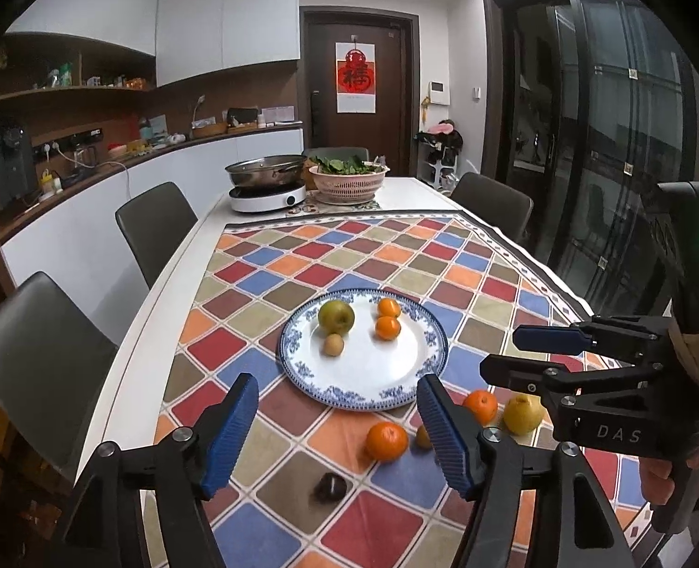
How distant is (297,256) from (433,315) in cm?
31.3

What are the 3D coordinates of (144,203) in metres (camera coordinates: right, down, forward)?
(-0.650, -0.272, 0.718)

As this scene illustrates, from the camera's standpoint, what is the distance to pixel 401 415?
0.923 feet

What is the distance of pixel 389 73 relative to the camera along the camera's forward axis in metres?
1.981

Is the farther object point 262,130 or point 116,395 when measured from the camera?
point 262,130

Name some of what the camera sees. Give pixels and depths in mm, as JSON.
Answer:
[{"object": "loose orange", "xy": [386, 441], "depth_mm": 226}]

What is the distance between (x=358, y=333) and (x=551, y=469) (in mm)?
334

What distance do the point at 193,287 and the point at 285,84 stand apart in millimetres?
1989

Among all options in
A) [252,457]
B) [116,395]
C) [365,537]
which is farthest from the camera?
[116,395]

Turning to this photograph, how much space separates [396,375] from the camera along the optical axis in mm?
324

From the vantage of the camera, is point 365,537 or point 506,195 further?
point 506,195

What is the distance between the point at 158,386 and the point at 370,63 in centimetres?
261.9

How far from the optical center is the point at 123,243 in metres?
0.970

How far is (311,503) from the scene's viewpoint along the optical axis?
0.198 metres

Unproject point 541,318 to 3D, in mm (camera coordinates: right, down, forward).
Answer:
(339, 54, 419)

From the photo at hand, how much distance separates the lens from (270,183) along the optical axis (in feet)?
2.568

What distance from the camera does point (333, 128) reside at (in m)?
2.185

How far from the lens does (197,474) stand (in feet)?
0.191
